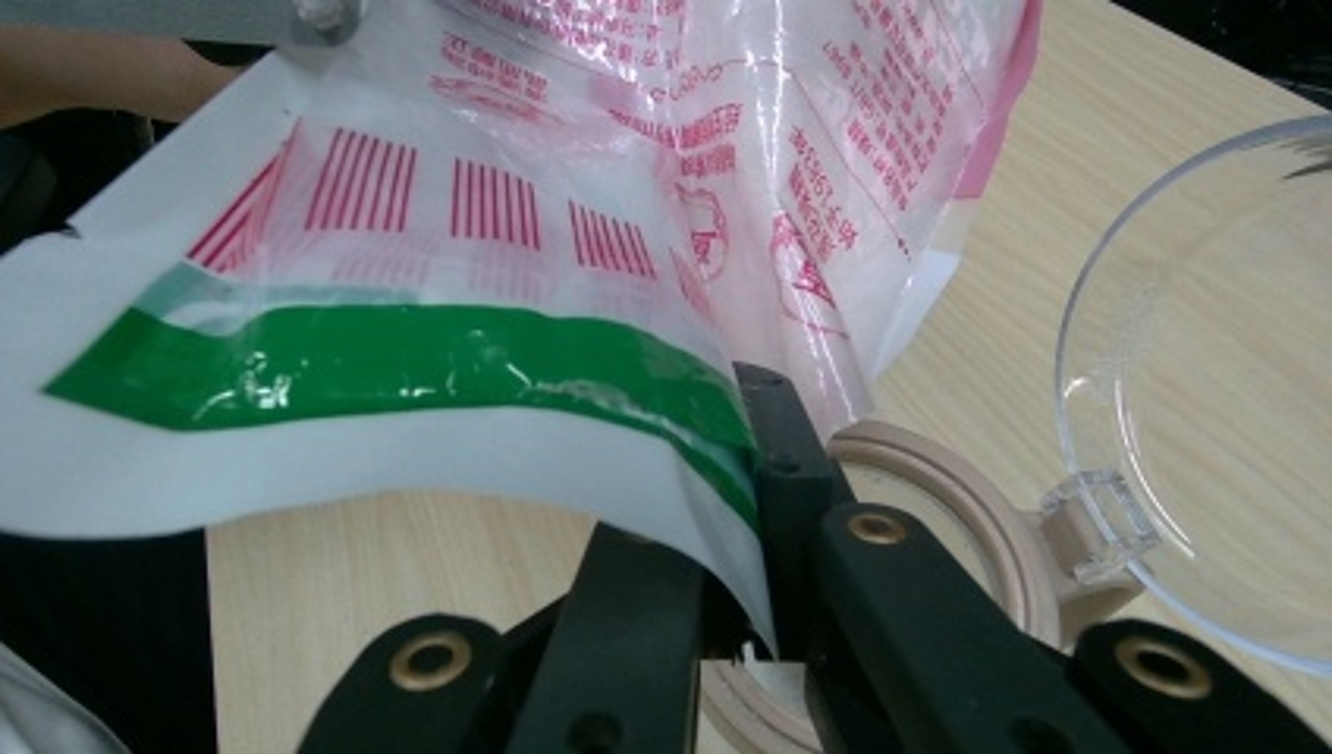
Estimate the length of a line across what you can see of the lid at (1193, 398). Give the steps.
Physical size ≈ 8.0 cm
Opposite edges: (1193, 158), (1193, 620)
Size in pixels = 620 - 158 = 462 px
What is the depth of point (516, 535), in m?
0.250
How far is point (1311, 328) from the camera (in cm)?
28.8
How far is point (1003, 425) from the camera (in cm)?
26.7
